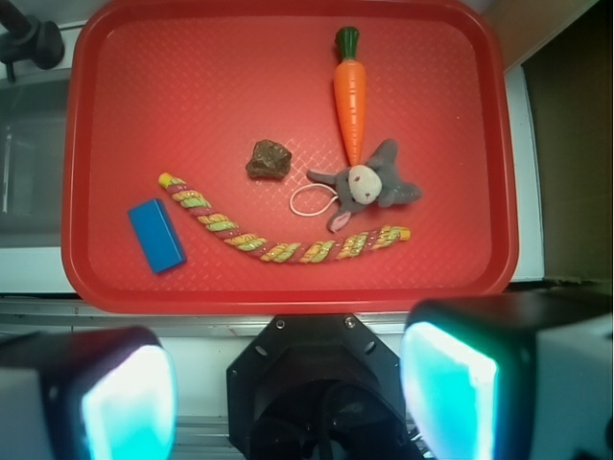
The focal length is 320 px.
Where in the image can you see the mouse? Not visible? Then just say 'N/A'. [369, 185]
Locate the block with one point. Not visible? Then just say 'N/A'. [155, 236]
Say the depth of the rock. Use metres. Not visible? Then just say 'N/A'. about 0.256 meters
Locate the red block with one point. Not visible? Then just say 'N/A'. N/A
